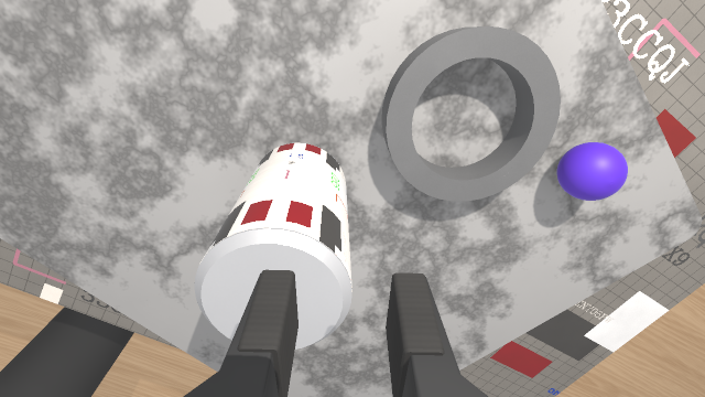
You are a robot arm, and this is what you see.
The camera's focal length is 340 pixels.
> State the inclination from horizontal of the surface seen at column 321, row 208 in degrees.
90 degrees
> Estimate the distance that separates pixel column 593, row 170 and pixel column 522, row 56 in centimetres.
8.6 centimeters
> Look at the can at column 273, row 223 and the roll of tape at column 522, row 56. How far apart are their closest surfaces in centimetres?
3.5 centimeters
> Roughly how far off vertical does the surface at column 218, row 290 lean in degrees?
90 degrees
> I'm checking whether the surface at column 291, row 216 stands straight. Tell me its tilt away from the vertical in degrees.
0 degrees
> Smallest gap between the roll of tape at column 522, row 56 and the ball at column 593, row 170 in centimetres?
2.2 centimeters
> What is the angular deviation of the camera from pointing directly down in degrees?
26 degrees
